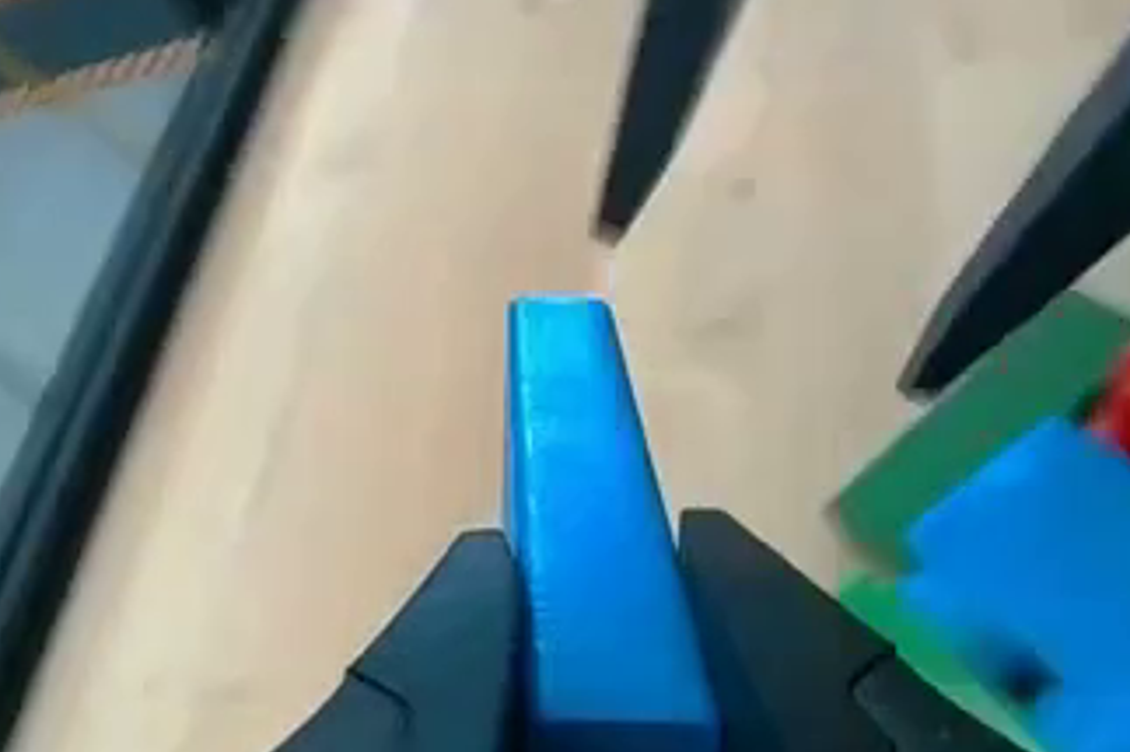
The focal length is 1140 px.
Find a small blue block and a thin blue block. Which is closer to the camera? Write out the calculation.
Small blue block: pixel (624, 725), depth ≈ 7.8 cm
Thin blue block: pixel (1096, 592), depth ≈ 19.5 cm
Comparison: 7.8 < 19.5
Closer to the camera: small blue block
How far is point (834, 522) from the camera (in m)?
0.256
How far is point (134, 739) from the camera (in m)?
0.309
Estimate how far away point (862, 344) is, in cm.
28.0
